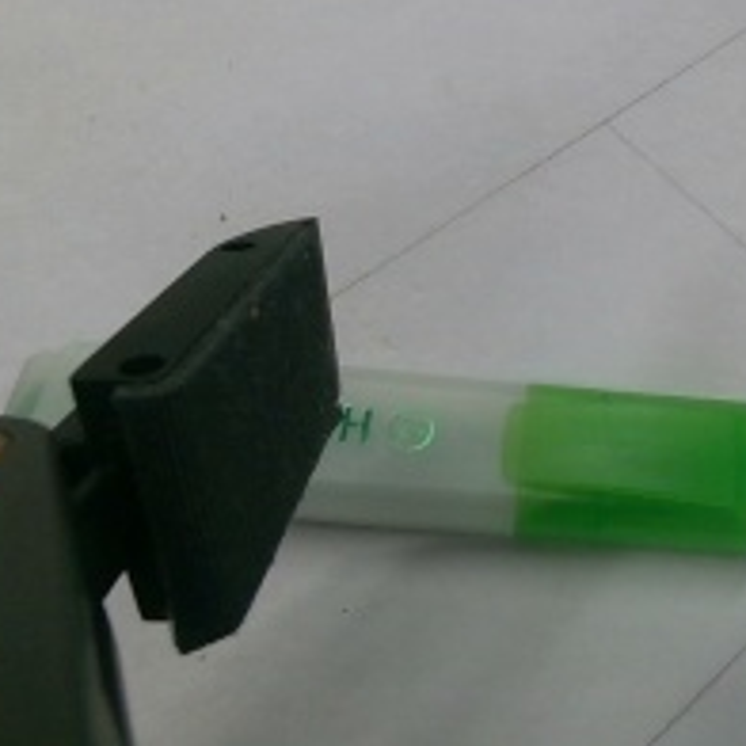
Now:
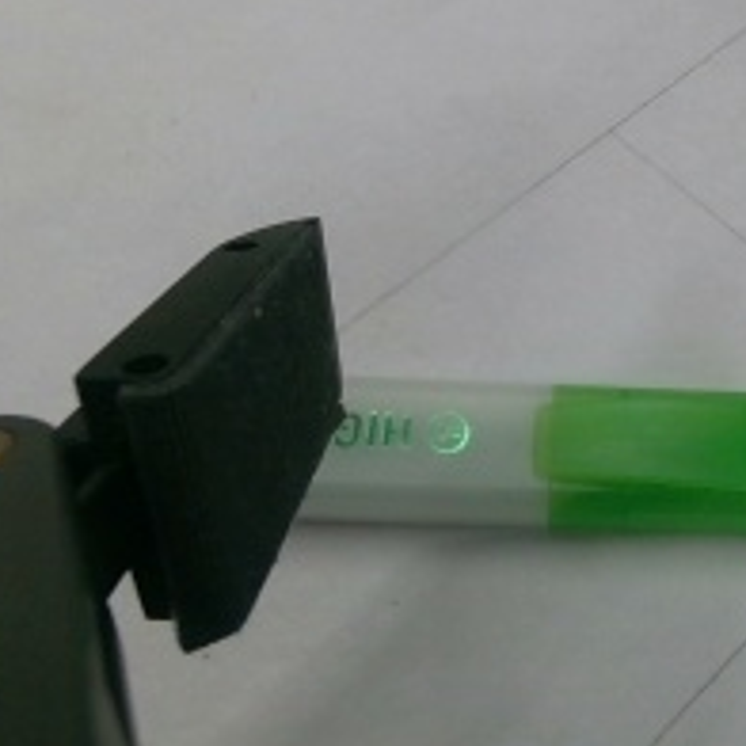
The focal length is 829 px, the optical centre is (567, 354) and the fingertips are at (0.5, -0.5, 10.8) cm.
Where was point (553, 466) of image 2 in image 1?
[524, 470]
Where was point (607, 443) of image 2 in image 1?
[582, 448]
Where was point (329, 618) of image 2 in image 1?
[276, 624]
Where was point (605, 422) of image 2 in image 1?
[581, 426]
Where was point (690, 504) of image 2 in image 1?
[670, 518]
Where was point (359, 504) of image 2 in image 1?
[315, 503]
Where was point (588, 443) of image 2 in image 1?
[562, 447]
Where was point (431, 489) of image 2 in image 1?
[392, 489]
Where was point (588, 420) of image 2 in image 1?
[563, 423]
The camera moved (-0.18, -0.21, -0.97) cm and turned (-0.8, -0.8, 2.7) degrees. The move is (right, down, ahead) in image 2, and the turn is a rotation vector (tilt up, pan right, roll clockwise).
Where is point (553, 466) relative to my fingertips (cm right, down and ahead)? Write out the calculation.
Match in image 1: (524, 470)
Lens distortion: small, but the parallax is too slight for a reliable depth
Depth ≈ 13.9 cm
Right of the camera = (x − centre x) × depth / focal length = (553 − 567) × 13.9 / 829 = -0.2 cm
Down from the camera = (y − centre y) × depth / focal length = (466 − 354) × 13.9 / 829 = 1.9 cm
Offset = (right, down, depth) − fingertips = (-0.2, 1.9, 13.9) − (0.5, -0.5, 10.8) = (-0.7, 2.4, 3.1) cm
Between the fingers? no
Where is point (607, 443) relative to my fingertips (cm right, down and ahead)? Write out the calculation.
Match in image 1: (582, 448)
Lens distortion: small
With the camera's turn undone = (582, 448) rotated by (0.8, 0.8, -2.7) degrees = (598, 435)
Shift in x = 598 − 607 = -9 px, too small to triangulate
Depth ≈ 14.1 cm
Right of the camera = (x − centre x) × depth / focal length = (607 − 567) × 14.1 / 829 = 0.7 cm
Down from the camera = (y − centre y) × depth / focal length = (443 − 354) × 14.1 / 829 = 1.5 cm
Offset = (right, down, depth) − fingertips = (0.7, 1.5, 14.1) − (0.5, -0.5, 10.8) = (0.2, 2.0, 3.3) cm
Between the fingers? no
